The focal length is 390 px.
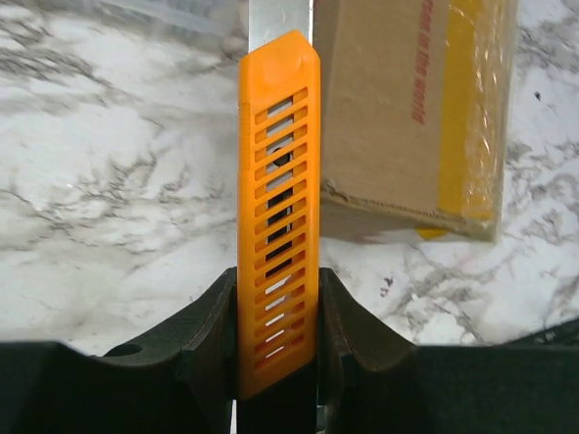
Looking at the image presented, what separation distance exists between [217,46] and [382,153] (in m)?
0.196

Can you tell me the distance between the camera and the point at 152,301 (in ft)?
0.951

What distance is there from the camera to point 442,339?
0.377 meters

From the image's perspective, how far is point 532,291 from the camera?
42.4cm

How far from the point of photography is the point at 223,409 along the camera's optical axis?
0.089 metres

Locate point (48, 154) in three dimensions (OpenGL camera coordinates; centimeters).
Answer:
(-17.1, 4.4, -27.5)

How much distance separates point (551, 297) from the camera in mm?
434

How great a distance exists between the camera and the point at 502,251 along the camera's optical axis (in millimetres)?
413

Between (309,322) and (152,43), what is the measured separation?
0.281 meters

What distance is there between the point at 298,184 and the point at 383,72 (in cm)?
13.1

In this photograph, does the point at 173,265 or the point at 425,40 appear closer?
the point at 425,40

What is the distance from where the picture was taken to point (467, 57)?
22.9 cm

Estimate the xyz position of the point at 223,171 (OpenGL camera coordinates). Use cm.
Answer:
(-5.4, 3.7, -31.7)

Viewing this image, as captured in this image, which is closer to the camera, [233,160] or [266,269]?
[266,269]

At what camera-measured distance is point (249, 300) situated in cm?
10.8

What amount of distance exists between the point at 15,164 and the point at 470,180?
0.299 m

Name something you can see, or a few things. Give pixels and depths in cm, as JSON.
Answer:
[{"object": "orange slotted plastic utility knife", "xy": [278, 204], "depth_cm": 10.8}]

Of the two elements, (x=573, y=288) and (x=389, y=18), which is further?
(x=573, y=288)
